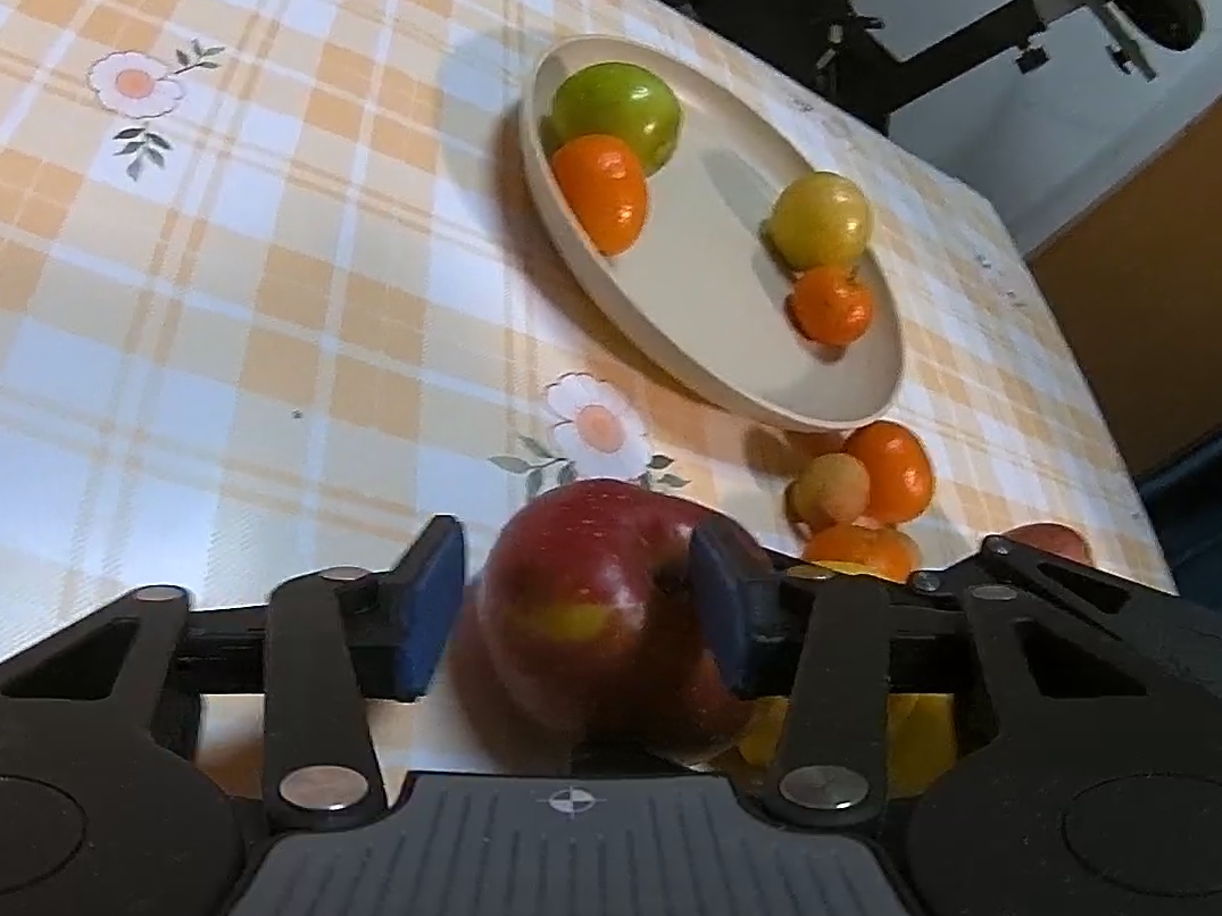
With fake shallow focus locked on the nearest part of the scene, which of the red apple located at (588,616) or the green apple located at (613,98) would look softer?

The green apple

With two side-by-side cameras at this spot, which would have the bigger pixel offset between views: the red apple located at (588,616) or the green apple located at (613,98)?

The red apple

